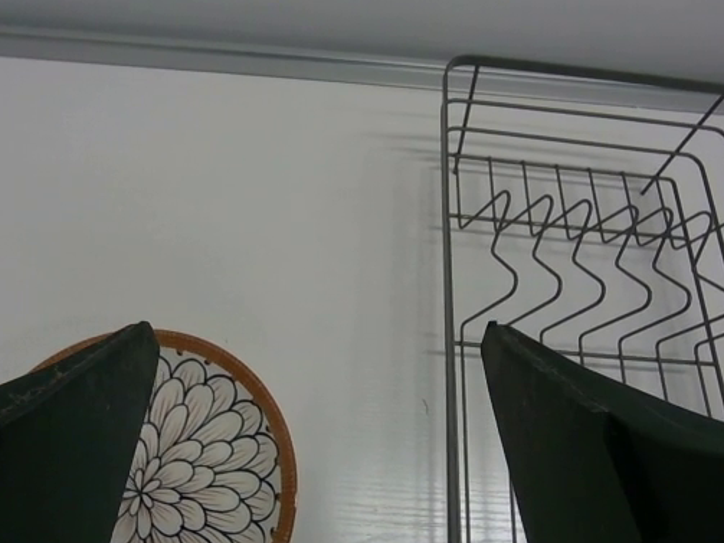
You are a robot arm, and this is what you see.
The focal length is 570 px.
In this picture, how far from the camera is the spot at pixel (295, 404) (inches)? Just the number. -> 15.6
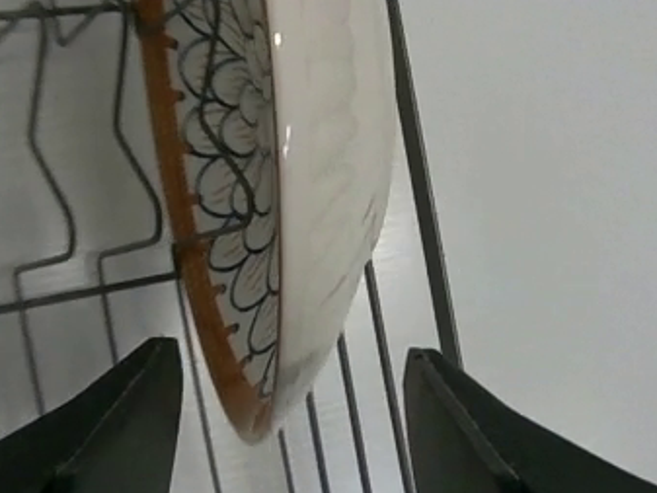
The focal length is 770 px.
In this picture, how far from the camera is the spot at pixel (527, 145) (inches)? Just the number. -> 15.8
